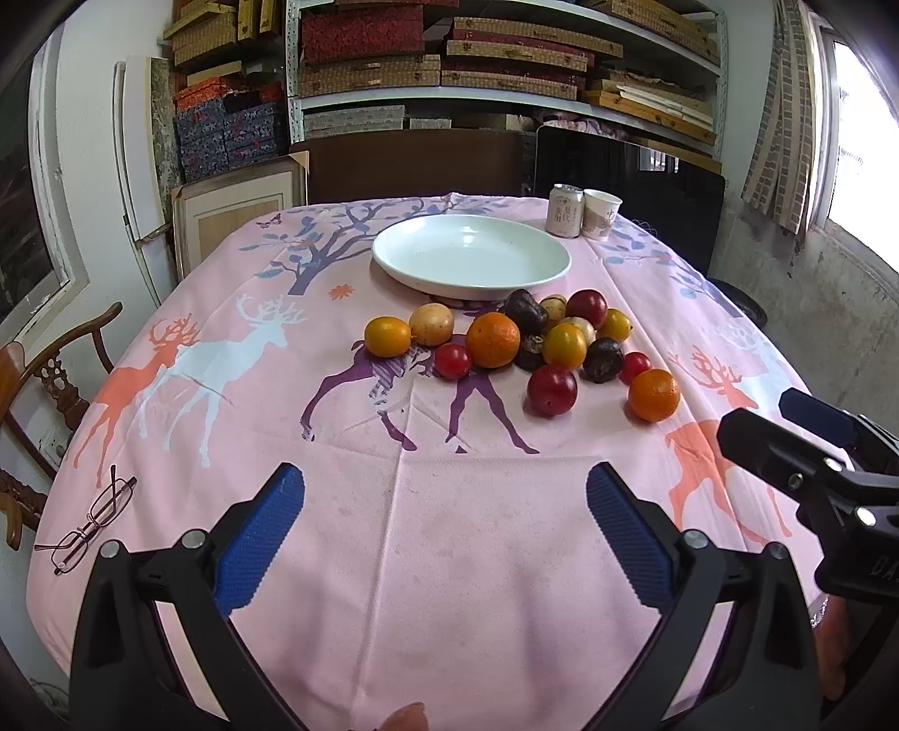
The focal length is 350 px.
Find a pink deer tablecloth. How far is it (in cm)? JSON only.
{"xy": [394, 535], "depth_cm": 18.5}
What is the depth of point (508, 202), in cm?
69.6
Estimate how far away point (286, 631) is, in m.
0.13
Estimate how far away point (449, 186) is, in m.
1.18
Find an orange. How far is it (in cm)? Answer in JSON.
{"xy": [653, 395], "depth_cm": 23.6}
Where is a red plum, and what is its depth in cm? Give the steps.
Pixel: (552, 389)
Opposite edges: (552, 364), (552, 418)
Span in pixels = 418 - 364 = 54 px
Actual span ~ 4.0 cm
Depth = focal length * actual span / span in pixels = 350 * 4.0 / 54 = 25.9 cm
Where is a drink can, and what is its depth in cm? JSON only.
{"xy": [565, 210], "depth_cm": 52.7}
